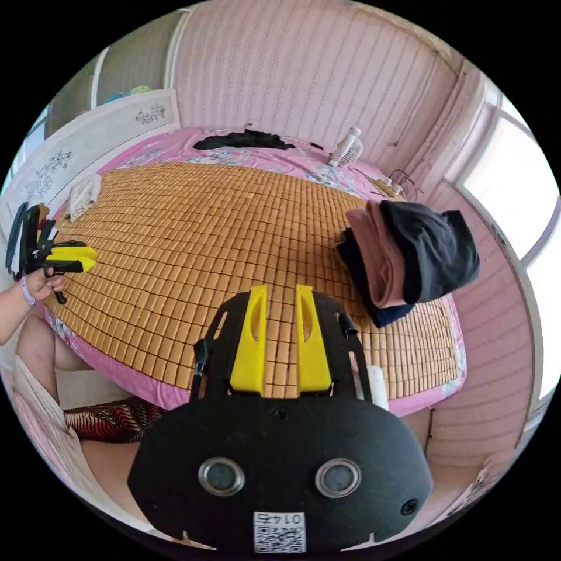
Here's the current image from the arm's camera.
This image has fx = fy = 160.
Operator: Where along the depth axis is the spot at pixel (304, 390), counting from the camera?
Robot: The spot at pixel (304, 390) sits about 5.7 cm away.
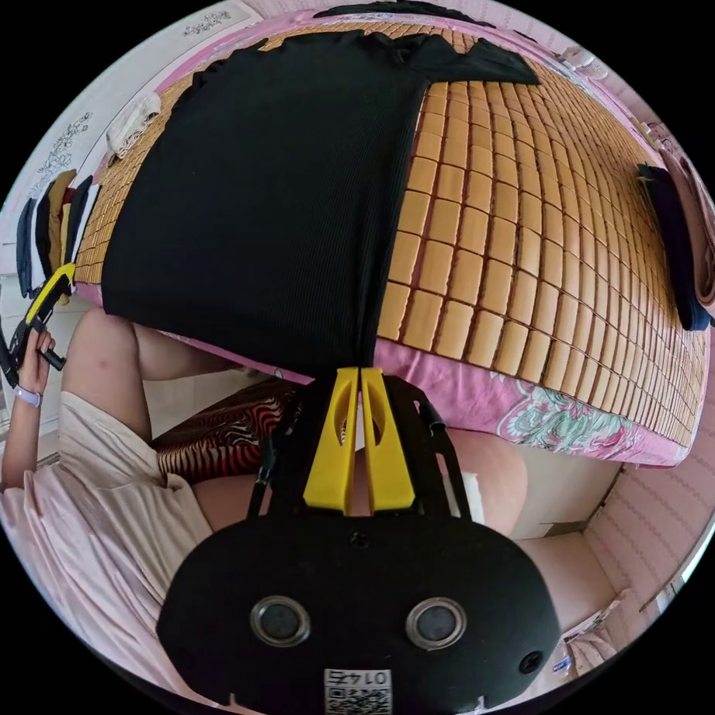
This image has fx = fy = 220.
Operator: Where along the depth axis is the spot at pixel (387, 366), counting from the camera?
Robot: The spot at pixel (387, 366) sits about 14.1 cm away.
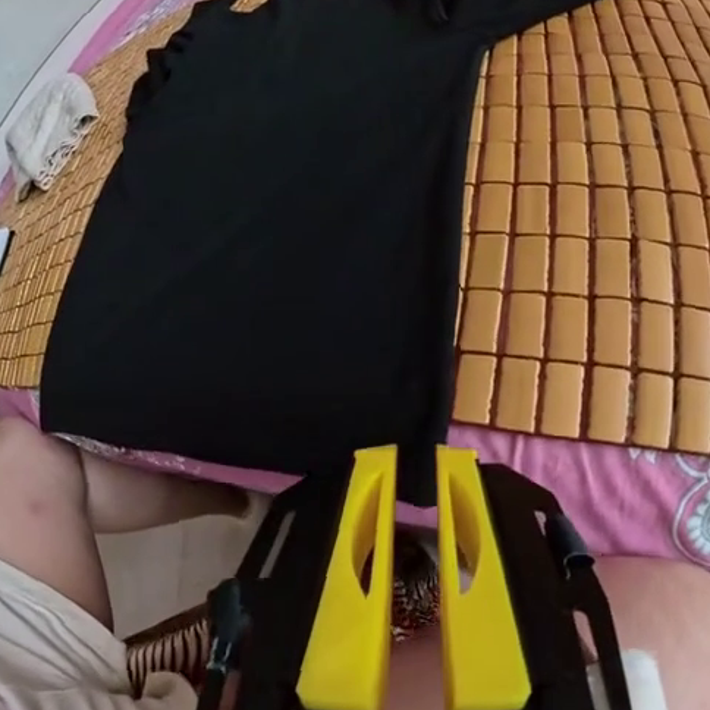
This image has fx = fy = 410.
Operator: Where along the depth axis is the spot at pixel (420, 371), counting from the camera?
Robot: The spot at pixel (420, 371) sits about 20.4 cm away.
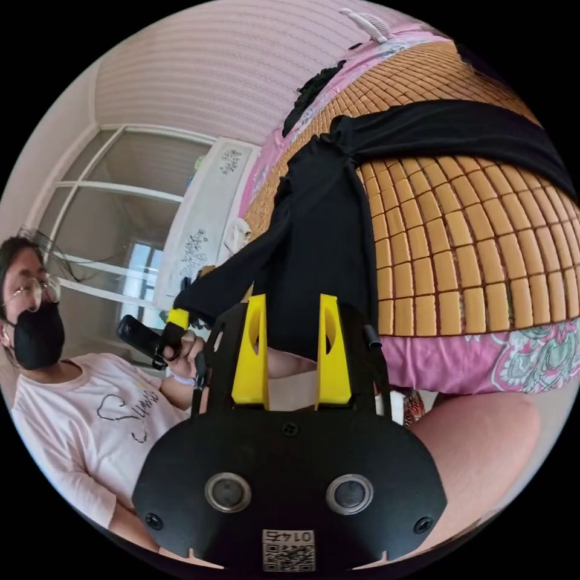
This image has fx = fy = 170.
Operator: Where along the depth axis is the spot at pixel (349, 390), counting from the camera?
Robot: The spot at pixel (349, 390) sits about 6.0 cm away.
